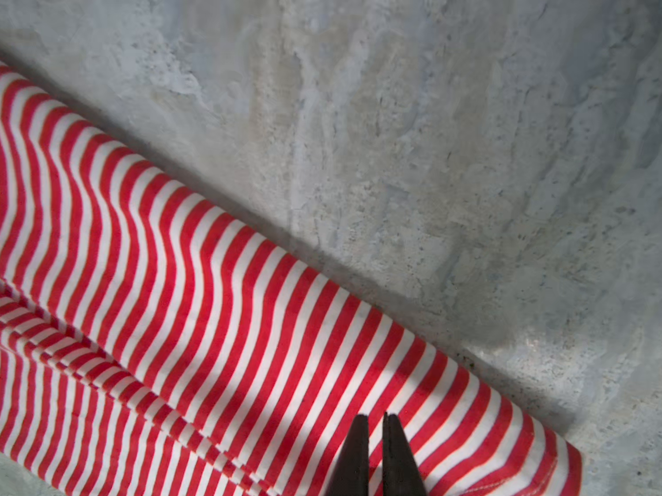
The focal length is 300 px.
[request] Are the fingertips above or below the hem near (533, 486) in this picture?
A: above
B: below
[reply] A
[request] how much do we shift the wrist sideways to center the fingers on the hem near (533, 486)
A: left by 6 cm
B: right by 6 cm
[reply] B
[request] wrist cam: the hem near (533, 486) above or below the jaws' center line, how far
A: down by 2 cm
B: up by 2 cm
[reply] A
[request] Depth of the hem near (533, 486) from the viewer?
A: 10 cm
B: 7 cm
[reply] A
